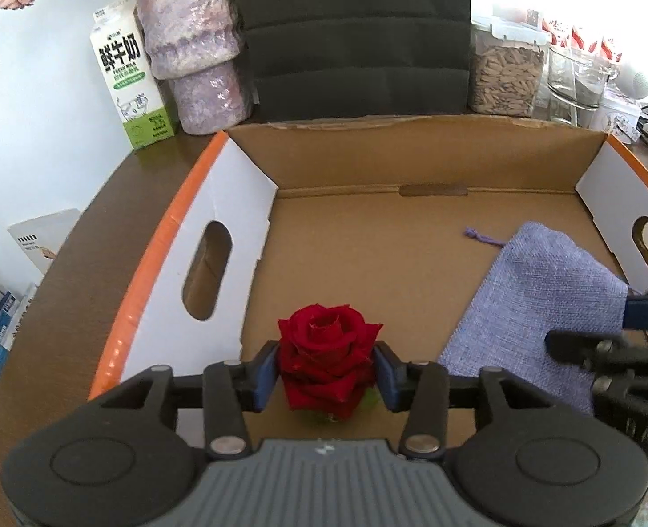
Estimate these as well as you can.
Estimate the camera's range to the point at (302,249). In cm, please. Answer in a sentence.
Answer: From the lens, the point at (302,249) is about 23.7 cm away.
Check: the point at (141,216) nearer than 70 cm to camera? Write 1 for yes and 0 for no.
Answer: 1
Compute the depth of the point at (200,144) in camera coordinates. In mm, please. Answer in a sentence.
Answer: From where the picture was taken, the point at (200,144) is about 394 mm away.
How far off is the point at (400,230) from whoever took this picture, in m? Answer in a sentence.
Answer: The estimated depth of the point at (400,230) from the camera is 0.238 m.
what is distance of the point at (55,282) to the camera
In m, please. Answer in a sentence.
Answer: The point at (55,282) has a depth from the camera of 0.260 m.
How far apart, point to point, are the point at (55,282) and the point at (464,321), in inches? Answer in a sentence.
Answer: The 3D distance between the point at (55,282) and the point at (464,321) comes to 14.5 in.
